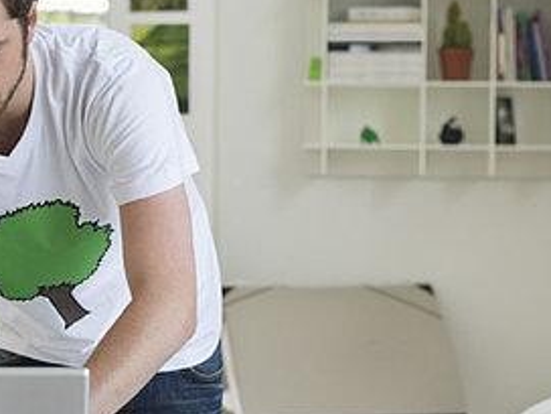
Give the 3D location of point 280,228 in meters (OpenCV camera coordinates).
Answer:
(0.02, 0.07, 4.26)

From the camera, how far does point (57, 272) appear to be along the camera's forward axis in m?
1.98

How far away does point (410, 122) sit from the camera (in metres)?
4.30

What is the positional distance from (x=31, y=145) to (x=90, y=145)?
86mm

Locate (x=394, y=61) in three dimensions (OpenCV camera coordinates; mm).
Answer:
(372, -456, 4157)

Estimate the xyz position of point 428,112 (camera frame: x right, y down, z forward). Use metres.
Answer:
(0.49, -0.30, 4.28)

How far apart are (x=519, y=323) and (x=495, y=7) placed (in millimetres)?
1011

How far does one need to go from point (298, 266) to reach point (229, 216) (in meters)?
0.28

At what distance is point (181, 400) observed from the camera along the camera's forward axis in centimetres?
205

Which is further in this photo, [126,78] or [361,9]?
[361,9]

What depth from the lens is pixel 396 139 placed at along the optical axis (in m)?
4.30

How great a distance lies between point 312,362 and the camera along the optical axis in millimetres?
3907

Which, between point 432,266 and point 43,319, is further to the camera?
point 432,266

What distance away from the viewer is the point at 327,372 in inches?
153

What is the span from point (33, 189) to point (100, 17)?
2470mm

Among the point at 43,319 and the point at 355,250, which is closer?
the point at 43,319

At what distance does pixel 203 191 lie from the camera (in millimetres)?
4198

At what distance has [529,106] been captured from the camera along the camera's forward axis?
428 centimetres

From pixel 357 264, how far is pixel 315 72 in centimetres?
64

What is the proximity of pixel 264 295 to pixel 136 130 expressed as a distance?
2.23 m

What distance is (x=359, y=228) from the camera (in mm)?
4263
